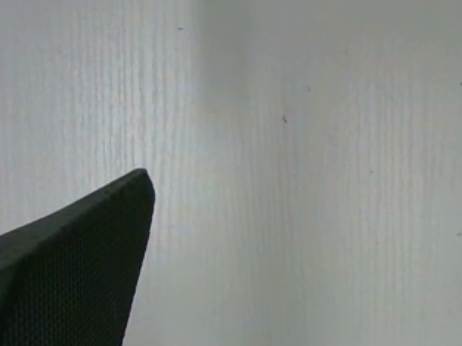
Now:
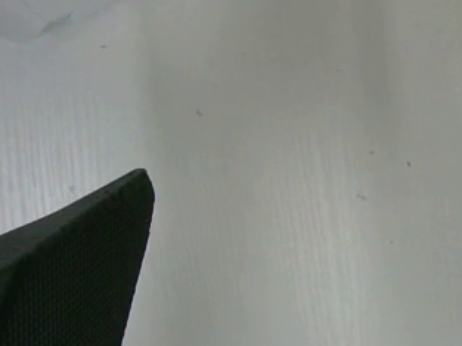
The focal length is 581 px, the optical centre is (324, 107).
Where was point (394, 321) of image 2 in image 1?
out of view
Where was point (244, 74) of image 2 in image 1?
[349, 78]
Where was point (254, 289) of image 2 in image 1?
[326, 324]
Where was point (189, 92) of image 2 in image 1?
[280, 93]
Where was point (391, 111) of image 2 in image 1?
out of view
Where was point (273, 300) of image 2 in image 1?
[345, 339]
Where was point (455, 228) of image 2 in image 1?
out of view
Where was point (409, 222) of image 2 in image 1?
out of view
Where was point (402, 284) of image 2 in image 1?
out of view
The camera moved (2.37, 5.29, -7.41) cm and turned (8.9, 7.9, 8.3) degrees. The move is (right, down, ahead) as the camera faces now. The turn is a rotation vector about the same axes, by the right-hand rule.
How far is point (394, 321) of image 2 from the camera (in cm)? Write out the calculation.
Match in image 1: out of view, so can't triangulate
Depth ~ 39.7 cm
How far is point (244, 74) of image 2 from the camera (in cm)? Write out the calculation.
Match in image 1: (349, 78)
Lens distortion: small
Without the rotation = (349, 78) rotated by (-8.9, -7.9, -8.3) degrees = (271, 171)
Disparity in y = 171 - 74 = 97 px
Pixels from centre = 171 - 107 = 64 px
Depth = (focal length * move down - pixels from centre * move ahead) / disparity = (581 * 5.29 - 64 * (-7.41)) / 97 = (3073.49 - (-474.24)) / 97 = 3547.73 / 97 = 36.6 cm
